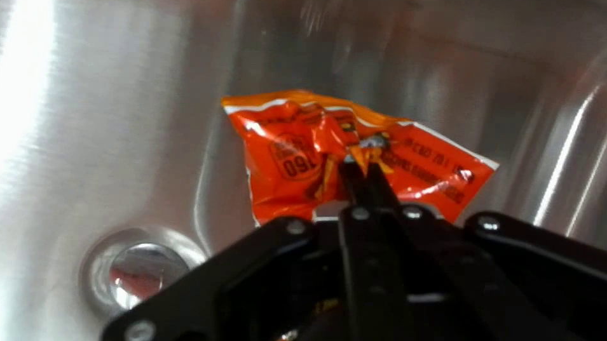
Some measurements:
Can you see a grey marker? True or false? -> false
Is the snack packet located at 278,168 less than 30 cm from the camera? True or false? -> true
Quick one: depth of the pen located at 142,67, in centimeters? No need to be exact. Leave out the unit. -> can't see any pen
